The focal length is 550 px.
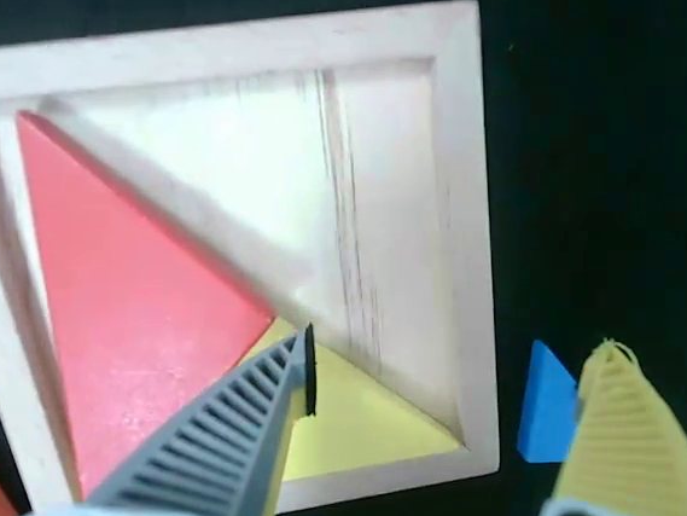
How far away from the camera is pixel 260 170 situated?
126mm

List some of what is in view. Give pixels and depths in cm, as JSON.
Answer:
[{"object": "blue triangle", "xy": [548, 404], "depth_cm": 14.5}, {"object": "red triangle", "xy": [127, 307], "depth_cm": 12.8}, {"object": "yellow triangle", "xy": [356, 427], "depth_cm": 14.4}, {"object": "square wooden tray", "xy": [465, 221], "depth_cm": 13.3}]

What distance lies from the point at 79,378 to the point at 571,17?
14.2 cm

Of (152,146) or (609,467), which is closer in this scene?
(609,467)

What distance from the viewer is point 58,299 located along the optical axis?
12.6 centimetres

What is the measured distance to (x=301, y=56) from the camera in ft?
0.388

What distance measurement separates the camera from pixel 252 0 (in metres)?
0.118

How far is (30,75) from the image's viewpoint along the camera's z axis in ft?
0.373

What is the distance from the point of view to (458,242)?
13.4 centimetres

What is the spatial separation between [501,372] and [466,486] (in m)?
0.035

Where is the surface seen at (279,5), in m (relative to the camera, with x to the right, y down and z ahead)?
(-0.014, -0.054, 0.119)

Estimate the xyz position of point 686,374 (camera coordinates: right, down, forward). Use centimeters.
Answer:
(9.5, 3.2, 15.3)

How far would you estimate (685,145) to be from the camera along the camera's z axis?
13.7cm

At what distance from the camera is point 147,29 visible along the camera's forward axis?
11.7 cm

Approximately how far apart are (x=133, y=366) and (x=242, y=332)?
27 millimetres

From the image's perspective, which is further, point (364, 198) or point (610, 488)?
point (364, 198)

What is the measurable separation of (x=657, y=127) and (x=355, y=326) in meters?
0.089

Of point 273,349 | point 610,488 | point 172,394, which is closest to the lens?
point 610,488
